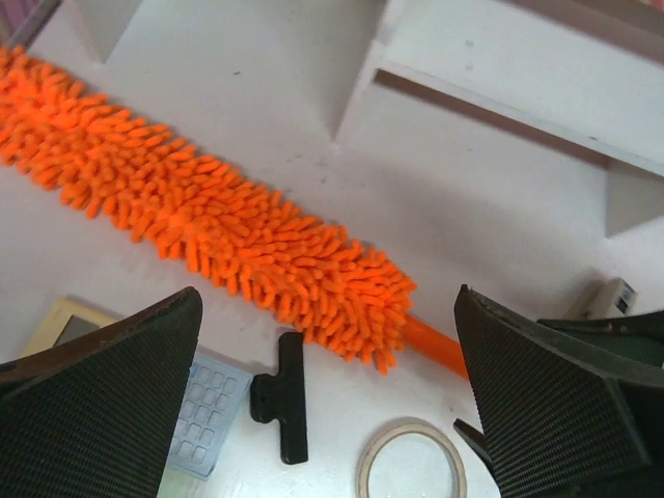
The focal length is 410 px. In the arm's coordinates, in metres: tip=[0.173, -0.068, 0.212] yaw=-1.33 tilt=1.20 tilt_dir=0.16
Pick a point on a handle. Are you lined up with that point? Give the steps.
Handle: at (425, 339)
Where the gripper would land if lowered vertically: (278, 344)
Error right in the image ≈ 0.121 m
Error up in the image ≈ 0.005 m
Image right, in the arm's axes = (cos(yaw), sin(yaw)) = (cos(-1.33), sin(-1.33)) = (0.238, -0.971)
Image up, in the arm's axes = (-sin(yaw), cos(yaw)) = (0.971, 0.238)
Move = error right * image right + error up * image up = 0.121 * (0.238, -0.971) + 0.005 * (0.971, 0.238) = (0.034, -0.116) m
New position = tip + move = (0.173, -0.068) + (0.034, -0.116) = (0.207, -0.184) m
Distance to move = sqrt(0.034^2 + (-0.116)^2) = 0.121 m
Lined up (within 0.02 m)? 0.121 >= 0.02, so no
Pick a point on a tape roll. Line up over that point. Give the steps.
Tape roll: at (411, 425)
Where the gripper would land if lowered vertically: (278, 344)
Error right in the image ≈ 0.113 m
Error up in the image ≈ -0.064 m
Image right, in the arm's axes = (cos(yaw), sin(yaw)) = (cos(-1.33), sin(-1.33)) = (0.238, -0.971)
Image up, in the arm's axes = (-sin(yaw), cos(yaw)) = (0.971, 0.238)
Move = error right * image right + error up * image up = 0.113 * (0.238, -0.971) + (-0.064) * (0.971, 0.238) = (-0.035, -0.125) m
New position = tip + move = (0.173, -0.068) + (-0.035, -0.125) = (0.138, -0.193) m
Distance to move = sqrt((-0.035)^2 + (-0.125)^2) = 0.130 m
Already lined up (within 0.02 m)? 0.130 >= 0.02, so no
